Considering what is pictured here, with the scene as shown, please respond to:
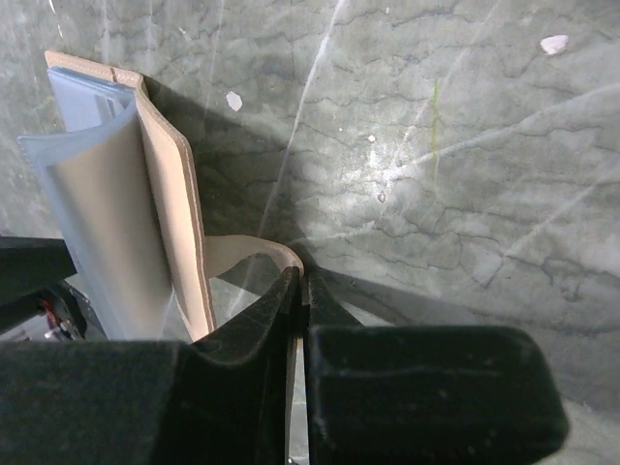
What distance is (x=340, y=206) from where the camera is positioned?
0.421ft

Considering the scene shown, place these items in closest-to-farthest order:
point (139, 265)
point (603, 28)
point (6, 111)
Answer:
1. point (603, 28)
2. point (139, 265)
3. point (6, 111)

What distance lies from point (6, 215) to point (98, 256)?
38.6 cm

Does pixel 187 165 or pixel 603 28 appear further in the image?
pixel 187 165

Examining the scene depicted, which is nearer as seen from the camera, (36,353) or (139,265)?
(36,353)

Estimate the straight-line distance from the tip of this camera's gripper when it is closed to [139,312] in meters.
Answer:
0.069

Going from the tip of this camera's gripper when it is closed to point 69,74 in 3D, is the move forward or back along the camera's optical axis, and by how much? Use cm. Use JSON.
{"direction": "forward", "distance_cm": 2.4}

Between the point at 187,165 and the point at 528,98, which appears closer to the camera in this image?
the point at 528,98

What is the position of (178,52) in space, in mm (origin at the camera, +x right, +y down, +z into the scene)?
(-52, -66, 141)

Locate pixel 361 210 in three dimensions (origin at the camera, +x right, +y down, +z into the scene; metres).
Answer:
(0.014, -0.006, 0.124)

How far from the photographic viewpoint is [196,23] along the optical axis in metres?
0.130

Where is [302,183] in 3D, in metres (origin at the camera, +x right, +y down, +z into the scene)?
(-0.005, -0.016, 0.134)

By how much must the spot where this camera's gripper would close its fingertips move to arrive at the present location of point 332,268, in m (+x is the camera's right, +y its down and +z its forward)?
(0.009, -0.002, -0.006)

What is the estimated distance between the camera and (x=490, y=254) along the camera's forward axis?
0.342 ft

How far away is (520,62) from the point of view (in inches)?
3.19

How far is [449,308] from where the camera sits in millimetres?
120

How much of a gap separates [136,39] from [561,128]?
0.506ft

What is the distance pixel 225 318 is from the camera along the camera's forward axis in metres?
0.213

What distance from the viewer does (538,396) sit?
31mm

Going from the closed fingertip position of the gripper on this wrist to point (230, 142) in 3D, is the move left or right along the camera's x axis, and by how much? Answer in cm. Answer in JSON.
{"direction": "left", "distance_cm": 3.1}

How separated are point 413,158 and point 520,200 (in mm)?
29

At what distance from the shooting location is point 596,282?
3.60 inches

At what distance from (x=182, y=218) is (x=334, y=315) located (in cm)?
6.0

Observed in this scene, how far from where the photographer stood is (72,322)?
40.2 centimetres

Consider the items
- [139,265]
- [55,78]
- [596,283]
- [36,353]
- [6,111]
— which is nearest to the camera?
[36,353]

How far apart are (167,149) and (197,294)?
5.4cm

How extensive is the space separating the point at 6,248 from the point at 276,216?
0.345ft
